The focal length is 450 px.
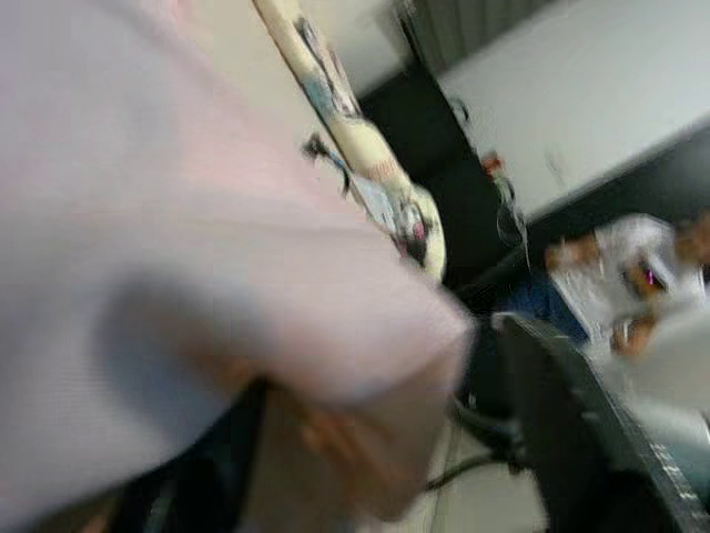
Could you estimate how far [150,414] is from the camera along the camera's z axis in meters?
0.065

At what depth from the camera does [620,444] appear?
0.221ft

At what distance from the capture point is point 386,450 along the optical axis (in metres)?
0.099

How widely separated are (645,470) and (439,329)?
0.134 ft

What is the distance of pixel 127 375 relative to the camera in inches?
2.58

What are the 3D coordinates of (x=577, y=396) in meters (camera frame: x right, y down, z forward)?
(0.037, 0.022, 0.075)

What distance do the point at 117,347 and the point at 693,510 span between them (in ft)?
0.271

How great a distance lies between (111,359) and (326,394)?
36mm

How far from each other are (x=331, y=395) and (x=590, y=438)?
43 millimetres

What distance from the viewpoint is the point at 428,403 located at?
90 millimetres

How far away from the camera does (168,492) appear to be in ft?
0.199

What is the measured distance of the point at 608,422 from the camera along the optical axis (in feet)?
0.230

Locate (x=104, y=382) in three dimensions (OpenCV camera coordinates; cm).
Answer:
(-3.6, 1.7, 6.4)

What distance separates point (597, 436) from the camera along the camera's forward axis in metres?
0.069

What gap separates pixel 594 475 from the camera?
0.069m

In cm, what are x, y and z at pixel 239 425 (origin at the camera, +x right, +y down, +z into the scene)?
(-1.9, 2.7, 7.5)
